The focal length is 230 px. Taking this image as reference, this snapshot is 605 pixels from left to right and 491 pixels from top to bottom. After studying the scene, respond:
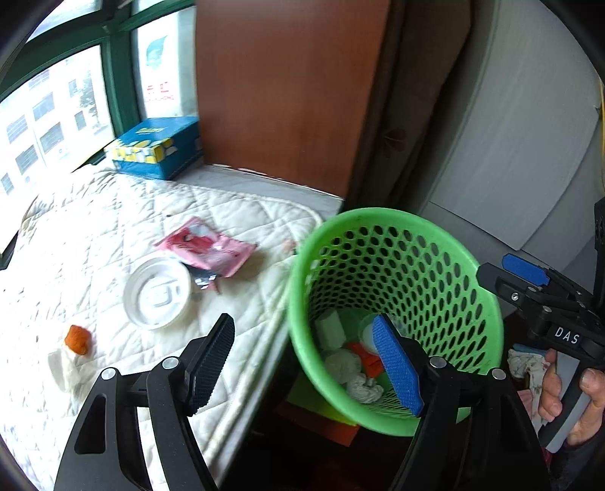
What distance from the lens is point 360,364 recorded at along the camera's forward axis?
34.5 cm

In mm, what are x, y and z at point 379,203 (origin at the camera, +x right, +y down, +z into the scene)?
(254, -179, 724)

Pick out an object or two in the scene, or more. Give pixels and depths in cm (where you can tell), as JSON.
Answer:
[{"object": "pink wrapper", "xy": [206, 247], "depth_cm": 27.9}, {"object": "brown wooden panel", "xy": [287, 87], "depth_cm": 26.8}, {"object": "clear container", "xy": [64, 368]}, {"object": "blue tissue box", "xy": [155, 147], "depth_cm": 32.3}, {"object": "green perforated trash basket", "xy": [435, 242], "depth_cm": 29.1}, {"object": "white lid", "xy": [157, 293], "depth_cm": 24.2}]

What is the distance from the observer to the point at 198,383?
6.7cm

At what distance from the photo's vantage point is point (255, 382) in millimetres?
205

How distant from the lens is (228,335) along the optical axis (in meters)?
0.10

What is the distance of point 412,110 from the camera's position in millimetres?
458

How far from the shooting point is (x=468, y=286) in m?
0.26

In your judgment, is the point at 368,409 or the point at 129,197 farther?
the point at 129,197

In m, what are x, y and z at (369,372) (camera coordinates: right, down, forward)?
(0.110, 0.188, 0.337)

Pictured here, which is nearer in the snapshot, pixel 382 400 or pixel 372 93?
pixel 372 93

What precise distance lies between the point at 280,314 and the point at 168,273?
0.15 m

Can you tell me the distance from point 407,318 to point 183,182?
19.31 inches

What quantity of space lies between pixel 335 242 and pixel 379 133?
436 millimetres

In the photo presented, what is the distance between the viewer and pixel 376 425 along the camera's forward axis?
139 mm

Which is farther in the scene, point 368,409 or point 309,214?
point 309,214

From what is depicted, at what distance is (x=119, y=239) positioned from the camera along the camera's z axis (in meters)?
0.29

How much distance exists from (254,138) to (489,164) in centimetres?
52.6
